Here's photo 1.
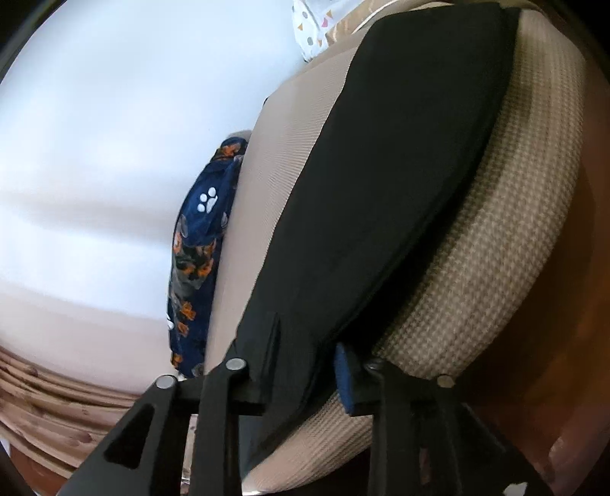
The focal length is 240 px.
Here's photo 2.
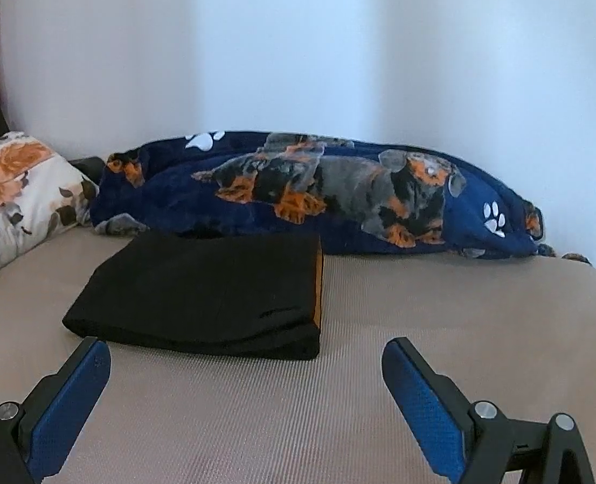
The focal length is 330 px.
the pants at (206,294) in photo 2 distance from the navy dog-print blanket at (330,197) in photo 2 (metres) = 0.241
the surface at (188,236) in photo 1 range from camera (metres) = 0.613
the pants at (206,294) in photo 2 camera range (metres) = 0.374
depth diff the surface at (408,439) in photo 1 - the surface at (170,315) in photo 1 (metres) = -0.801
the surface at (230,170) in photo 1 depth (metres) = 0.602
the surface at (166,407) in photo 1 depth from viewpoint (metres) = 0.052
